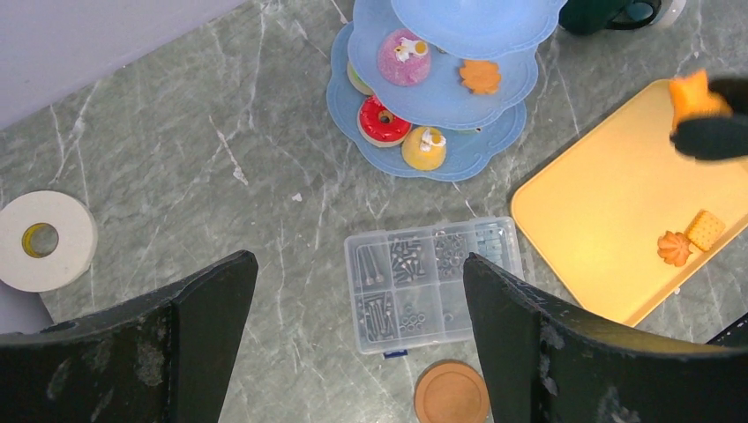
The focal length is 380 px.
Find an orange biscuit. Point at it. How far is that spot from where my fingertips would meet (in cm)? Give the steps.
Where the fingertips would meet: pixel (357, 258), depth ≈ 14.9 cm
Orange biscuit: pixel (705, 231), depth ≈ 49.2 cm
Forward = object depth - fingertip depth = 49.2 - 14.9 = 34.3 cm
Right of the fingertips ≈ 44.0 cm
Down from the fingertips ≈ 0.5 cm
Straight-line distance = √(forward² + right² + down²) = √(34.3² + 44.0² + 0.5²) = 55.8 cm
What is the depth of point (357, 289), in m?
0.44
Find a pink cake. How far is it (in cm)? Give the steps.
Position in the image: (403, 59)
Edges: (382, 44), (427, 74)
Apparent size = √((427 - 382)² + (74 - 44)²) = 54 px
Real size ≈ 5.3 cm
Depth = focal length · real size / apparent size = 380 · 5.3 / 54 = 37.3 cm
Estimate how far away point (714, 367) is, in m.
0.04
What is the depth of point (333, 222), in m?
0.48
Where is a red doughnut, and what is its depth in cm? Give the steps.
Position in the image: (383, 128)
Edges: (360, 110), (401, 141)
Apparent size = √((401 - 360)² + (141 - 110)²) = 51 px
Real size ≈ 6.4 cm
Depth = focal length · real size / apparent size = 380 · 6.4 / 51 = 47.7 cm
